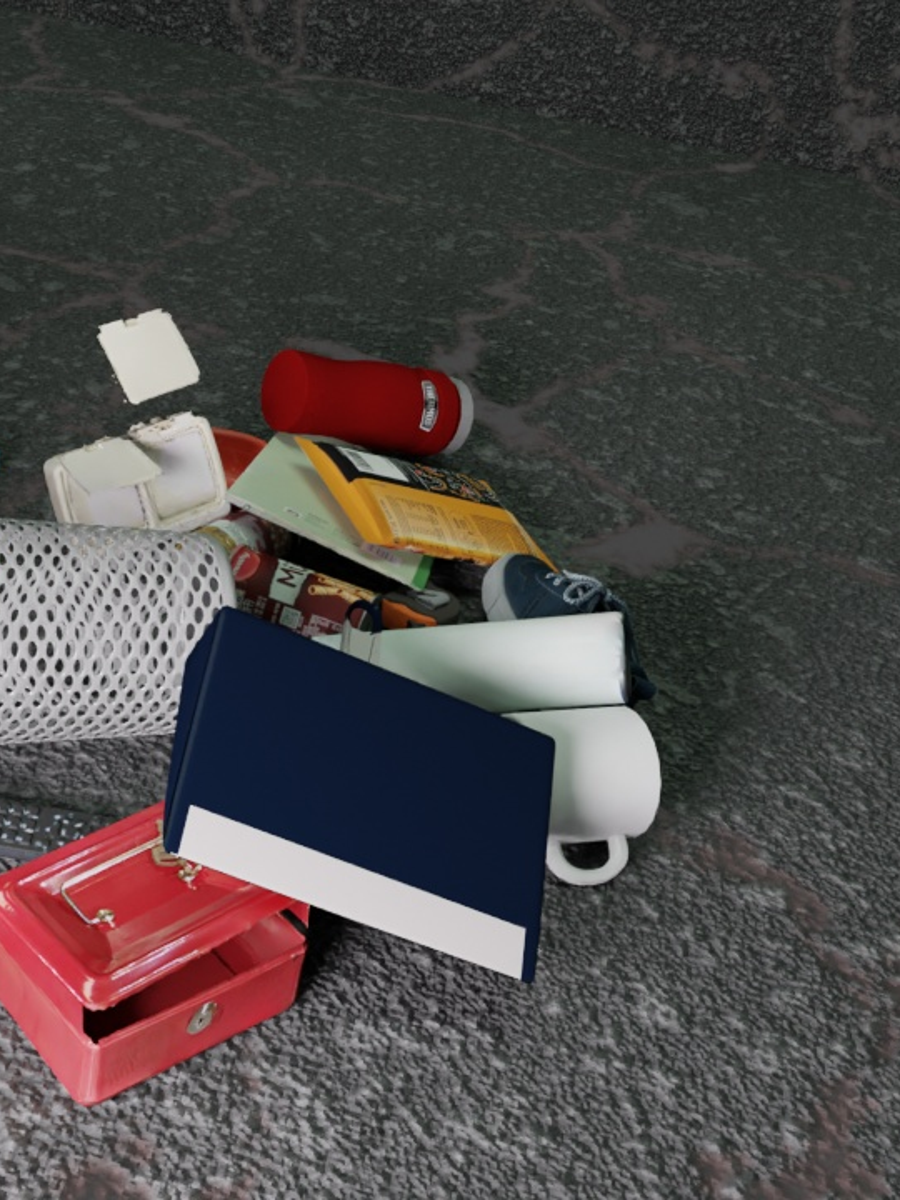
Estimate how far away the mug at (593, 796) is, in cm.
104.8
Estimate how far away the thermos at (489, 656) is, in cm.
110.6
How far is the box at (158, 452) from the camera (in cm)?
122.4
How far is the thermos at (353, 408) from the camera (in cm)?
146.1
